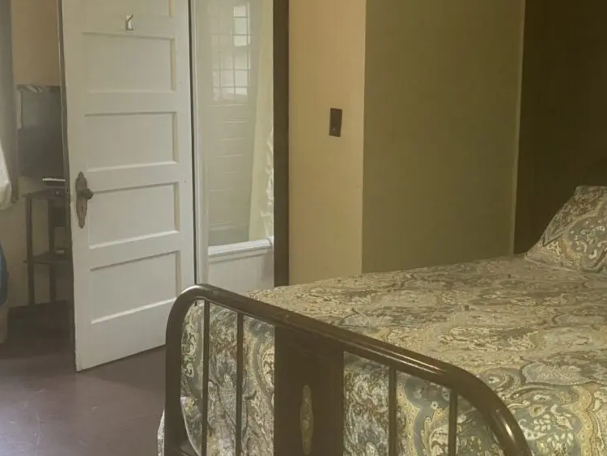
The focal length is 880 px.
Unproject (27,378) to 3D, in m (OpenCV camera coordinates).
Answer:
(-1.24, 0.68, 3.93)

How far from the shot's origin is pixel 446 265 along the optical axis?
11.5 feet

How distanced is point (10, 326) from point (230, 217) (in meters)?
1.49

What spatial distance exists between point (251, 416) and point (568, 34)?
233 centimetres

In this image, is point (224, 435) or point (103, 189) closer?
point (224, 435)

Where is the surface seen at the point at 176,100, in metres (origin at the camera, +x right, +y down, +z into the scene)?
(-0.62, -0.62, 4.31)

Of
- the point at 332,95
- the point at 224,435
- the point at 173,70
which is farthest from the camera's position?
the point at 173,70

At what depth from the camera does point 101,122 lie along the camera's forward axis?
394 centimetres

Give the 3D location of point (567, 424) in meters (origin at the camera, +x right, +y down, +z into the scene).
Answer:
(0.51, 0.38, 1.71)

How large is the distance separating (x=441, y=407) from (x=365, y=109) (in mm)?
1827

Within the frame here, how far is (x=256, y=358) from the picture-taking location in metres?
2.31

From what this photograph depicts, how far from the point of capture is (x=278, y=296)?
2628 mm

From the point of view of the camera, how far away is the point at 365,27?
134 inches

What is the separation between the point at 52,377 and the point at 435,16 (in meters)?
2.29

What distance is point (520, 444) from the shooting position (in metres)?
1.59

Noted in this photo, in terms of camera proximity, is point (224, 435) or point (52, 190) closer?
point (224, 435)

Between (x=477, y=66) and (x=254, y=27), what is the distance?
2055 millimetres

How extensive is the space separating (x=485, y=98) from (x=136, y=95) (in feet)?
5.20

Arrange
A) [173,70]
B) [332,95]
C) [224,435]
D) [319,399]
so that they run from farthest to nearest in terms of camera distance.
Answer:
[173,70] > [332,95] > [224,435] > [319,399]

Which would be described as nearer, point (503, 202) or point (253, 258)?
point (503, 202)

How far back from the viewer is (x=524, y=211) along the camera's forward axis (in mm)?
3965

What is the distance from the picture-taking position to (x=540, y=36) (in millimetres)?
3847

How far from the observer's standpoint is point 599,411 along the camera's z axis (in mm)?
1765
